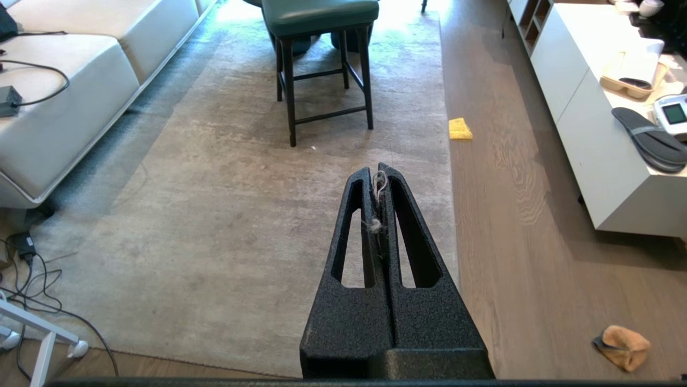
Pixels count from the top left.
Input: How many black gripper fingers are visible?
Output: There are two black gripper fingers.
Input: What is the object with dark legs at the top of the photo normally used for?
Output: Sitting on
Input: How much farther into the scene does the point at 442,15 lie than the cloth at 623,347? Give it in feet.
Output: Approximately 5.0 feet.
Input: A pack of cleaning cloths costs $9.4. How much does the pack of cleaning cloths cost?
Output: The pack of cleaning cloths costs $9.4.
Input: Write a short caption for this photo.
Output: Robot gripper above a living room floor
